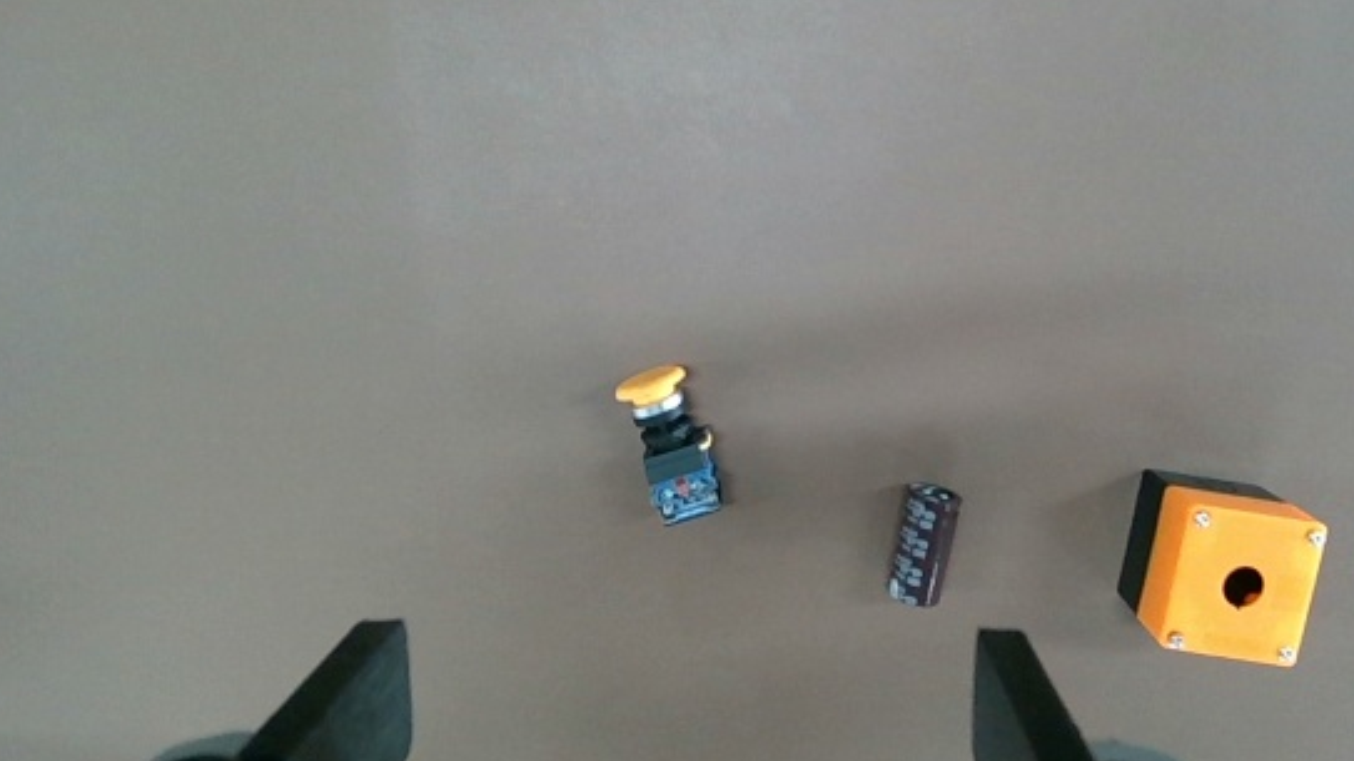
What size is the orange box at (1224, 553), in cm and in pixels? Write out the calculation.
Actual size ≈ 9.0 cm
Opposite edges: (1203, 652), (1239, 484)
Size in the image = √((1239 − 1203)² + (652 − 484)²) = 172 px
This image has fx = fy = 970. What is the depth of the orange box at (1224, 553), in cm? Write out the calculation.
Depth = focal length × actual size / size in the image = 970 × 9.0 / 172 = 50.8 cm
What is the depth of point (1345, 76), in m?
0.511
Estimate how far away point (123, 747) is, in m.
0.566
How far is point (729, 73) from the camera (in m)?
0.513
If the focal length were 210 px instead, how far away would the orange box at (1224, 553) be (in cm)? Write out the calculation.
Depth = focal length × actual size / size in the image = 210 × 9.0 / 172 = 11.0 cm
